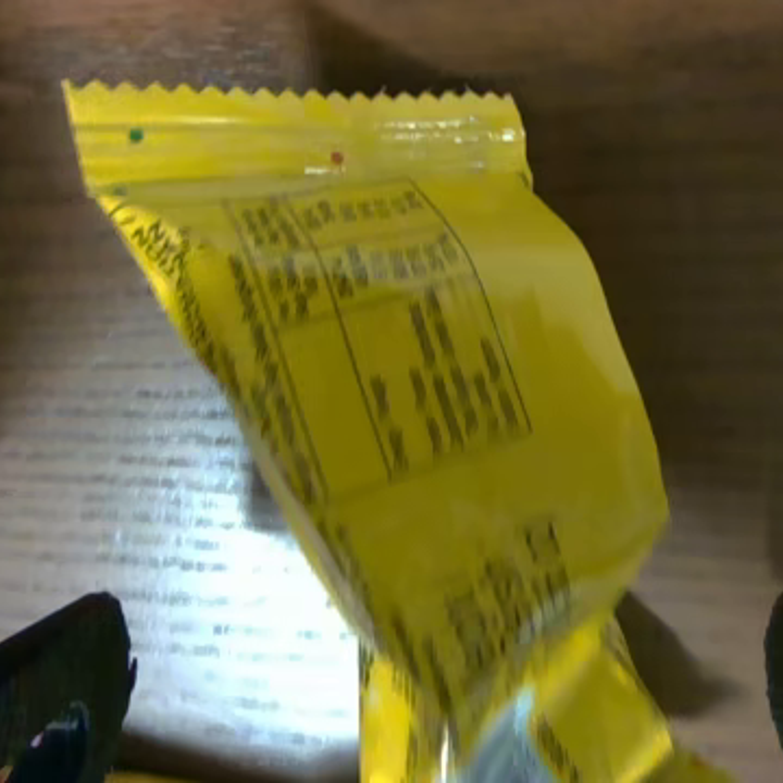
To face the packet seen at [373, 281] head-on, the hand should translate one centimetre left and five centimetres up.
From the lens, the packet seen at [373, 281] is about seven centimetres away.
